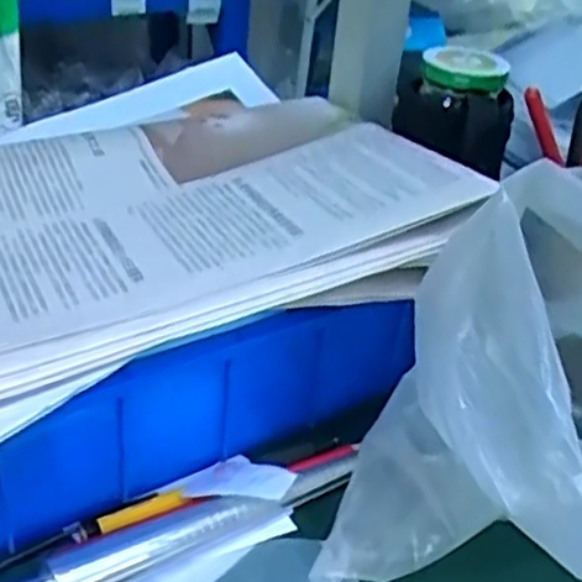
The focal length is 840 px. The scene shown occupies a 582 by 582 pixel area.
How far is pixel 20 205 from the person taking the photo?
1.390ft

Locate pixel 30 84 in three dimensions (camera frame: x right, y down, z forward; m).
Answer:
(-0.711, -0.562, 2.304)

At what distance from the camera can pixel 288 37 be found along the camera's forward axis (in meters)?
1.906

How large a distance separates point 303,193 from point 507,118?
132 millimetres

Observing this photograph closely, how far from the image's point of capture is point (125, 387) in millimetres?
348

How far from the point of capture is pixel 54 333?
1.089 feet

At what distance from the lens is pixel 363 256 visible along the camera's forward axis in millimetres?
370

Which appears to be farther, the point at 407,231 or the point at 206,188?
the point at 206,188

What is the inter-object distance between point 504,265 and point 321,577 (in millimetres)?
165

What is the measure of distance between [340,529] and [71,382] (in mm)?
149

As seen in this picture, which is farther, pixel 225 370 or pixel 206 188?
pixel 206 188

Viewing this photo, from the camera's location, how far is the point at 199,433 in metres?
0.404

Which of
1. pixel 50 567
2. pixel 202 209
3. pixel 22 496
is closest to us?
pixel 50 567

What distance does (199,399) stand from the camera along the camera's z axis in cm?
38.9

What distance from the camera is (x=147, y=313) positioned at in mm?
336

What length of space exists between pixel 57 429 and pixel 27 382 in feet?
0.283

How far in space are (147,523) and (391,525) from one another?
0.112 m

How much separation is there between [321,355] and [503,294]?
0.137 meters

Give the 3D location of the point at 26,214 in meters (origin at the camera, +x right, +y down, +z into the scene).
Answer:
(-0.133, -0.038, 0.422)

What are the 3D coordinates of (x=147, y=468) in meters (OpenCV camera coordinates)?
(-0.068, 0.085, 0.396)

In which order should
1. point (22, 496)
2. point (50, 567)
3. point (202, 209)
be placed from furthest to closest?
point (202, 209) → point (22, 496) → point (50, 567)

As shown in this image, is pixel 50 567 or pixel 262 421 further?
pixel 262 421

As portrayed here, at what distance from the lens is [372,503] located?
1.307 ft
